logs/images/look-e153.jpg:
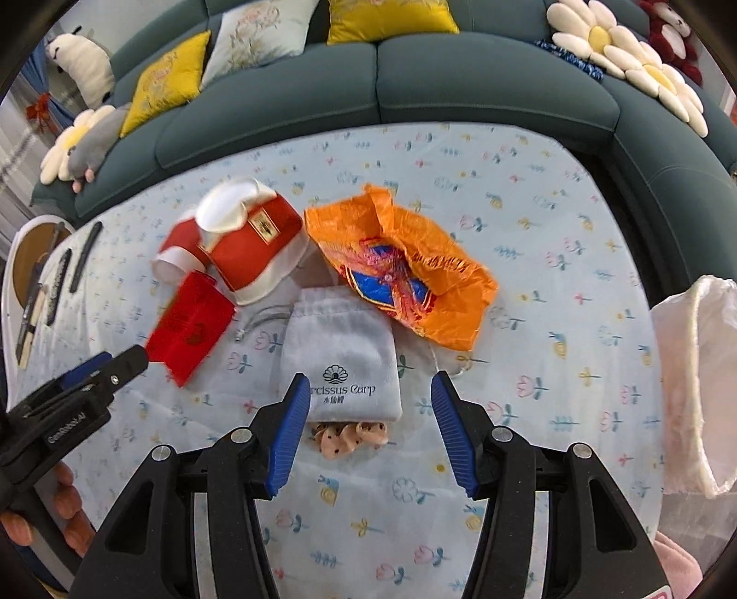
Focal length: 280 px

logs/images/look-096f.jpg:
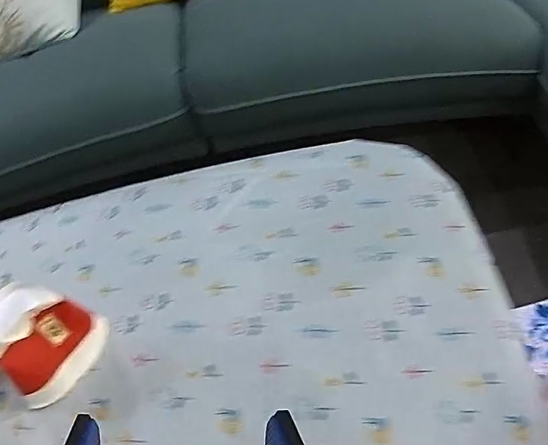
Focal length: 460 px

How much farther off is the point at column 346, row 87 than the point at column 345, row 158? About 332 mm.
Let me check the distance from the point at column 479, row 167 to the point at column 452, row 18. About 397 mm.
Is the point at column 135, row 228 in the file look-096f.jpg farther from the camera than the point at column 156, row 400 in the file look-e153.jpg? Yes.
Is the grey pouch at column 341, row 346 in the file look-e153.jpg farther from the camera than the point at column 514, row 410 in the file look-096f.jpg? No.
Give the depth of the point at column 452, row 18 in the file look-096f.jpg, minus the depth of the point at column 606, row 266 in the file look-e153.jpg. 573 mm.
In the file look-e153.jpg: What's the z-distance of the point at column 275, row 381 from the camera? About 196 mm.
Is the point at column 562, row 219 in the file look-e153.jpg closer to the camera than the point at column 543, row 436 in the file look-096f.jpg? Yes.
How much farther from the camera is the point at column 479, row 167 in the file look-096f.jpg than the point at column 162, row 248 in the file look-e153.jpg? 816 mm.
